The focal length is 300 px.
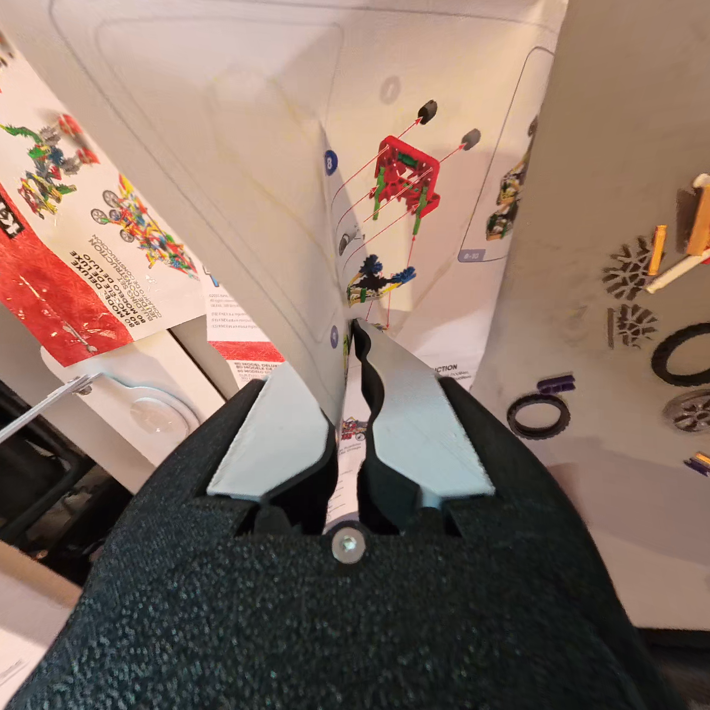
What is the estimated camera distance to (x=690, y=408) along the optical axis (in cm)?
21.2

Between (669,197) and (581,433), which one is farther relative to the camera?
(581,433)

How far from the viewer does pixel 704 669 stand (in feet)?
1.17

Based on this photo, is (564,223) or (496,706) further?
(564,223)

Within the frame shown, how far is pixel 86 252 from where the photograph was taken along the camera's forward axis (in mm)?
220

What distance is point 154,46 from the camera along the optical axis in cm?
12.8

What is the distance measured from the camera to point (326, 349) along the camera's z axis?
9.4 cm

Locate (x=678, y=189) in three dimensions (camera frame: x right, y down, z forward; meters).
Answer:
(0.163, -0.084, 0.150)

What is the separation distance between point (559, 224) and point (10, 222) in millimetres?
369

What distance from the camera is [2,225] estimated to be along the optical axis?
0.720 feet

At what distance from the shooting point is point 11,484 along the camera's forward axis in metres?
0.90

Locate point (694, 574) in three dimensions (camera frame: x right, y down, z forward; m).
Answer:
(0.361, 0.234, 0.316)

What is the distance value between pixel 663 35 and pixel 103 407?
48.8 centimetres

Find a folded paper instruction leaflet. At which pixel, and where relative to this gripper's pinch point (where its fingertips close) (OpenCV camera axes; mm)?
(246,161), offset (-28, -34, -75)

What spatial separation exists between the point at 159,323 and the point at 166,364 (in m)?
0.04

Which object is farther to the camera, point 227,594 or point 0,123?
point 0,123

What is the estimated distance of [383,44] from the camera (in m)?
0.13

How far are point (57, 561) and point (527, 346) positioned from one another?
202.9 centimetres
